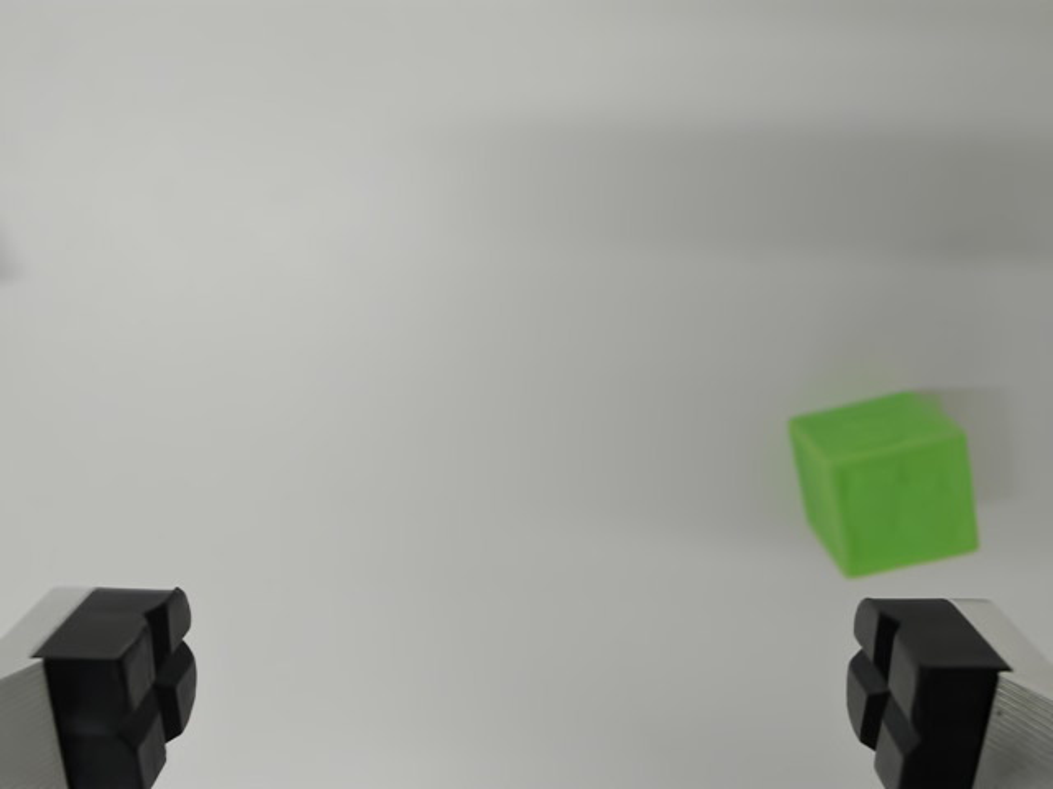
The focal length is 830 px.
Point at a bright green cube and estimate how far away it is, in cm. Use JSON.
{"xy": [882, 464], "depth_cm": 31.7}
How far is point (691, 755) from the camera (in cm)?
42.4
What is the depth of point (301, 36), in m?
0.336
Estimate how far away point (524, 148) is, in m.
0.344
